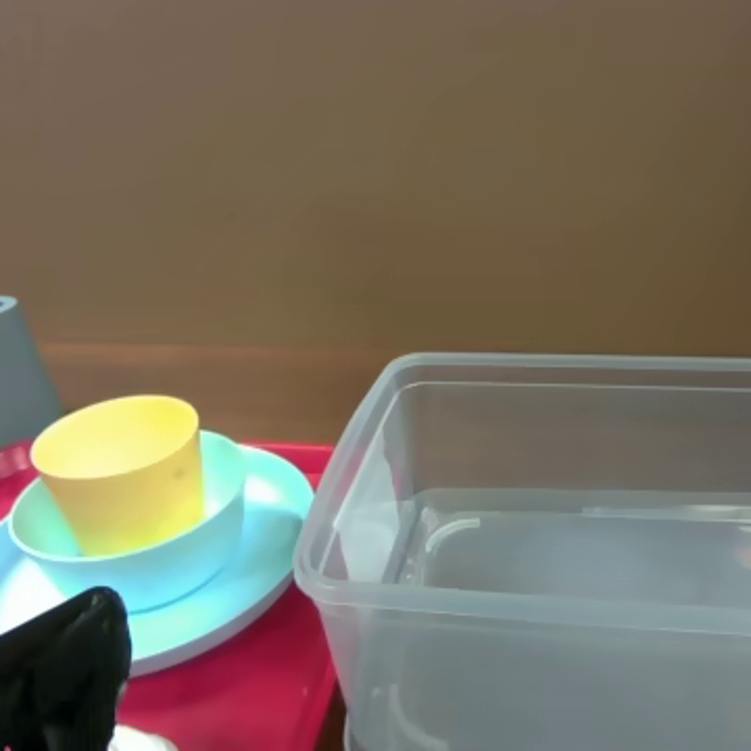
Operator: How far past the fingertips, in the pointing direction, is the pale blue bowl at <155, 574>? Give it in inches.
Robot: 7
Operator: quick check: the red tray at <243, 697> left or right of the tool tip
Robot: left
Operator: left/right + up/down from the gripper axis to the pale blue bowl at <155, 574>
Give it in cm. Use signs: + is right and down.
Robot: -14, 15
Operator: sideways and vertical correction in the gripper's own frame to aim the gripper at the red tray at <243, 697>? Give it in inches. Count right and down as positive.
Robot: -4, 7
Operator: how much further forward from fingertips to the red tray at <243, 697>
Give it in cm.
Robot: 14
